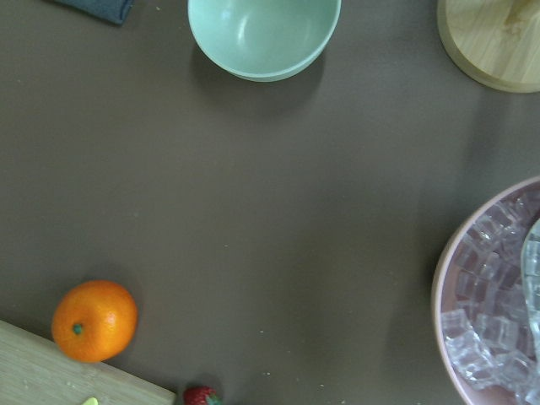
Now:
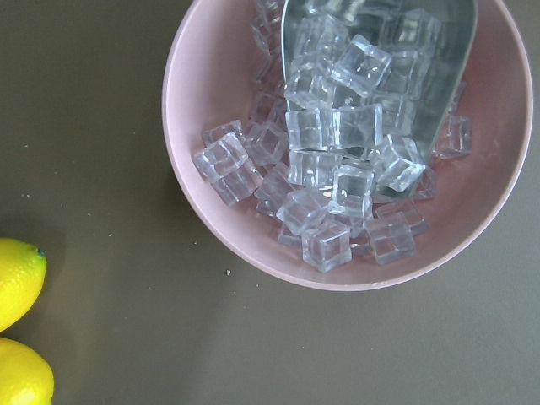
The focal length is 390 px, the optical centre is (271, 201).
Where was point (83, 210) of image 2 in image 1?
[314, 382]
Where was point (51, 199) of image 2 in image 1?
[286, 374]
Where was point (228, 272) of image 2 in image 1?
out of view
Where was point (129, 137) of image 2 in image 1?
[346, 315]
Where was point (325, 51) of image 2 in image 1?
out of view
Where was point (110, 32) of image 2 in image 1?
[319, 229]
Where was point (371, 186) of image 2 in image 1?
out of view
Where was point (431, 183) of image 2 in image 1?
out of view
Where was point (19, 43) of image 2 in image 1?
[245, 246]
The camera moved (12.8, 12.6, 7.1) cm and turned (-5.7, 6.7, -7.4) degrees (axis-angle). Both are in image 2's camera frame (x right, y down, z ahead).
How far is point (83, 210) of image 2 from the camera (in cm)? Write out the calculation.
Match in image 1: (314, 382)
Lens distortion: small
Corrected for the turn = (314, 382) rotated by (5.7, -6.7, 7.4) degrees = (247, 337)
Disparity in x = 247 − 83 = 164 px
Pixels from centre = 247 − 271 = -24 px
Depth = (focal length × move right − pixels from centre × move ahead) ÷ disparity = (390 × 12.8 − (-24) × 7.1) ÷ 164 = (4992 − (-170.4)) ÷ 164 = 5162.4 ÷ 164 = 31.5 cm
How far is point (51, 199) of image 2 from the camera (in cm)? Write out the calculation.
Match in image 1: (286, 374)
Lens distortion: small
Corrected for the turn = (286, 374) rotated by (5.7, -6.7, 7.4) degrees = (221, 328)
Disparity in x = 221 − 51 = 170 px
Pixels from centre = 221 − 271 = -50 px
Depth = (focal length × move right − pixels from centre × move ahead) ÷ disparity = (390 × 12.8 − (-50) × 7.1) ÷ 170 = (4992 − (-355)) ÷ 170 = 5347 ÷ 170 = 31.5 cm
